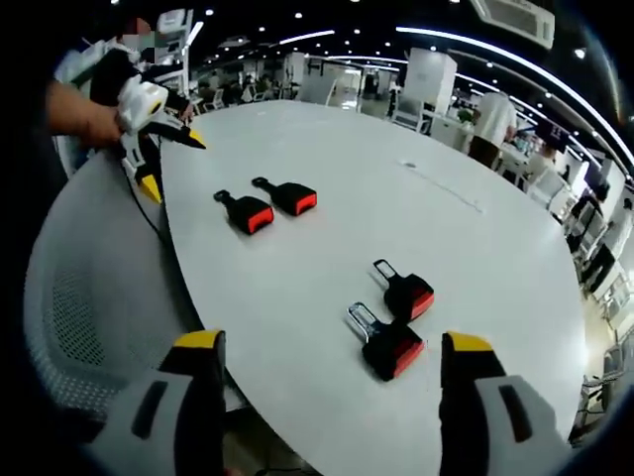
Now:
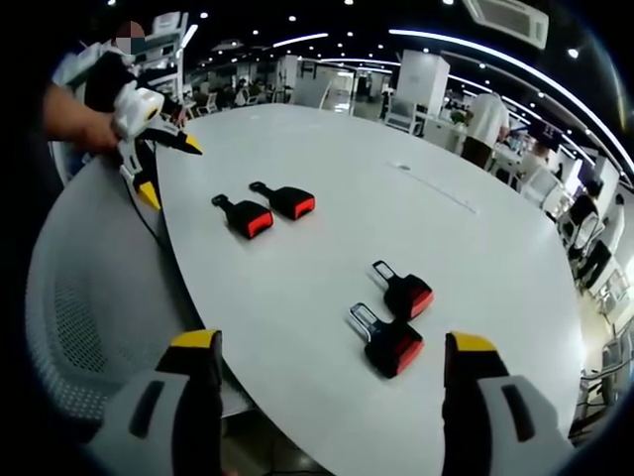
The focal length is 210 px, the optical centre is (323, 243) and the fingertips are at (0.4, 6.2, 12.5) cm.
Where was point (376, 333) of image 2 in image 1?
[374, 334]
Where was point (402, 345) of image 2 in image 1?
[401, 347]
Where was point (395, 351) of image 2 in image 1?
[394, 353]
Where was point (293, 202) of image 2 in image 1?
[295, 198]
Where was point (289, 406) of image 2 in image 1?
[284, 404]
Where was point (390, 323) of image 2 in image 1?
[390, 324]
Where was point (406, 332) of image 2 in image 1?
[406, 334]
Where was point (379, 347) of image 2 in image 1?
[377, 348]
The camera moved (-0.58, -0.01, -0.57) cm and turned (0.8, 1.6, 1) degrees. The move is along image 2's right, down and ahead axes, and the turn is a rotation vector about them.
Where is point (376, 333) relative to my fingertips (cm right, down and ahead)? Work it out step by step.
Same point in image 1: (374, 334)
Lens distortion: small
Corrected for the turn = (374, 334) rotated by (-0.8, -1.6, -1) degrees = (370, 336)
Shift in x = 370 - 376 = -6 px, too small to triangulate
Depth by eye ≈ 19.6 cm
Right of the camera ≈ 5.4 cm
Down from the camera ≈ 9.2 cm
From the fingertips = (right, down, depth) - fingertips = (5.4, 9.2, 19.6) - (0.4, 6.2, 12.5) = (5.0, 3.0, 7.1) cm
Between the fingers? no
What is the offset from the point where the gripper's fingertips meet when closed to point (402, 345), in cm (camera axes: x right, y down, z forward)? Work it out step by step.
Same point in image 1: (401, 347)
Lens distortion: too large to triangulate
Depth by eye ≈ 17.3 cm
Right of the camera ≈ 7.5 cm
Down from the camera ≈ 9.7 cm
From the fingertips = (right, down, depth) - fingertips = (7.5, 9.7, 17.3) - (0.4, 6.2, 12.5) = (7.1, 3.5, 4.8) cm
Between the fingers? no
